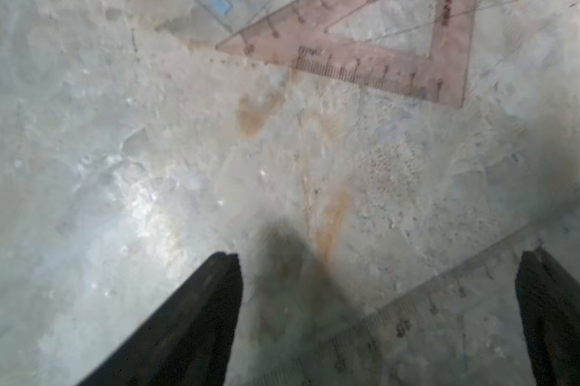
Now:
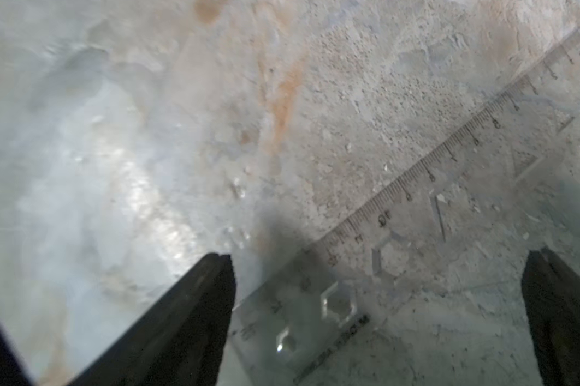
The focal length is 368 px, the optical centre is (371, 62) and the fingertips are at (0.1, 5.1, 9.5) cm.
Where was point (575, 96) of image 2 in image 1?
out of view
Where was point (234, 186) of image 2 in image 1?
[271, 330]
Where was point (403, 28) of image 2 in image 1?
[458, 145]
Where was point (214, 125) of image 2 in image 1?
[253, 255]
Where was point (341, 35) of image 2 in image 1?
[391, 152]
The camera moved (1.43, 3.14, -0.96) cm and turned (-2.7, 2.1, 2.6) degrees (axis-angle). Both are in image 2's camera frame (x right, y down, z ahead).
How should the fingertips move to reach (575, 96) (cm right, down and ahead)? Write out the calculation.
In image 1: out of view, so can't triangulate
Estimated depth ≈ 14.2 cm
Right of the camera = (x - centre x) * depth / focal length = (575 - 371) * 14.2 / 368 = 7.9 cm
Down from the camera = (y - centre y) * depth / focal length = (96 - 62) * 14.2 / 368 = 1.3 cm
Offset = (right, down, depth) - fingertips = (7.9, 1.3, 14.2) - (0.1, 5.1, 9.5) = (7.8, -3.8, 4.7) cm
Between the fingers? no
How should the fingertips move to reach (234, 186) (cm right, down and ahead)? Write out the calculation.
In image 1: (271, 330)
Lens distortion: small
With the camera's turn undone = (271, 330) rotated by (2.7, -2.1, -2.6) degrees = (272, 311)
Shift in y = 311 - 186 = 125 px
Pixels from centre = 311 - 62 = 249 px
Depth = (focal length * move down - pixels from centre * move ahead) / shift = (368 * 3.14 - 249 * (-0.96)) / 125 = (1155.52 - (-239.04)) / 125 = 1394.56 / 125 = 11.2 cm
Right of the camera ≈ -4.2 cm
Down from the camera ≈ 3.5 cm
Offset = (right, down, depth) - fingertips = (-4.2, 3.5, 11.2) - (0.1, 5.1, 9.5) = (-4.3, -1.6, 1.7) cm
Between the fingers? no
